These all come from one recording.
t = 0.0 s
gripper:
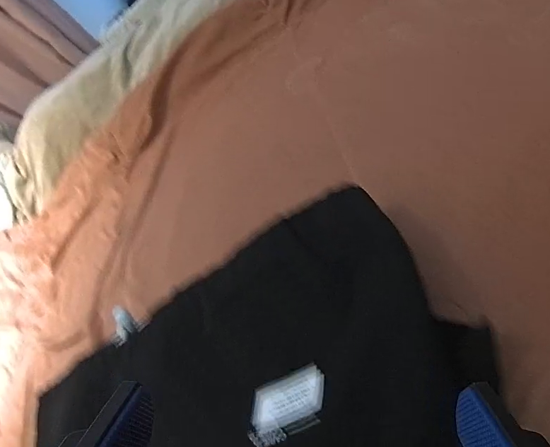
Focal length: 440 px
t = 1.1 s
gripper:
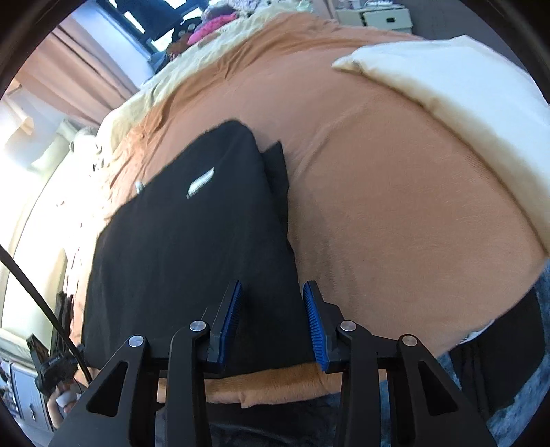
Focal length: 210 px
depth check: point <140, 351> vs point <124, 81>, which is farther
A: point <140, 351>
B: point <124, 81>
B: point <124, 81>
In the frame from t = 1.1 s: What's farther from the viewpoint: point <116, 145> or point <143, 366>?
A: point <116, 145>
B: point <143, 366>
A: point <116, 145>
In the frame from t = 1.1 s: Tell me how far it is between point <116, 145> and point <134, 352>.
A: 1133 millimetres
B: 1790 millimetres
A: 1133 millimetres
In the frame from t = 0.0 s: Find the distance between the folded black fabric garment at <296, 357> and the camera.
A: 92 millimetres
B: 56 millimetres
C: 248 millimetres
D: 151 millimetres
C: 248 millimetres
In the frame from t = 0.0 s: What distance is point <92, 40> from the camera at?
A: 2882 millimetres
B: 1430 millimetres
B: 1430 millimetres
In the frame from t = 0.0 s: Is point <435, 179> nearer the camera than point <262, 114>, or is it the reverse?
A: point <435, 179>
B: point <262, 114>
A: point <435, 179>
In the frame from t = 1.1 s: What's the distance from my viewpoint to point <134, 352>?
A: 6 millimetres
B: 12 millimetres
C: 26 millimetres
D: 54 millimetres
D: 54 millimetres
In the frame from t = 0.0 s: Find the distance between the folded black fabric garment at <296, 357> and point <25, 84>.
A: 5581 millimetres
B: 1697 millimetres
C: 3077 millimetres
B: 1697 millimetres
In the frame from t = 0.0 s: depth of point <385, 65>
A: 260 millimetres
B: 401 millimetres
B: 401 millimetres
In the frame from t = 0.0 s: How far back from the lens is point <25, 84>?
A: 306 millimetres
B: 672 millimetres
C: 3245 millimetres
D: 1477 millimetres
D: 1477 millimetres
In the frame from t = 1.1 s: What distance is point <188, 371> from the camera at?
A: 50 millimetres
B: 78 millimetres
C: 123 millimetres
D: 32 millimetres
A: 50 millimetres
